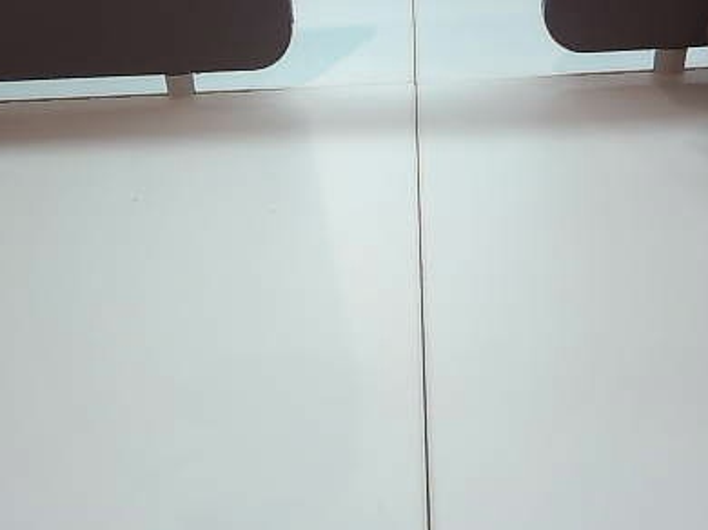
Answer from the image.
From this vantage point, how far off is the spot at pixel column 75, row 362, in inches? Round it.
15
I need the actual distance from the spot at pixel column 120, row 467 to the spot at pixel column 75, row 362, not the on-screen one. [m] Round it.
0.08
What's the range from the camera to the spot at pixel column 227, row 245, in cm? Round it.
47
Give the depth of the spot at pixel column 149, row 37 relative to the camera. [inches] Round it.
27
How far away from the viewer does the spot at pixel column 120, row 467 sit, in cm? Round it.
32
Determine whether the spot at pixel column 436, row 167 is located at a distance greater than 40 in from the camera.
No
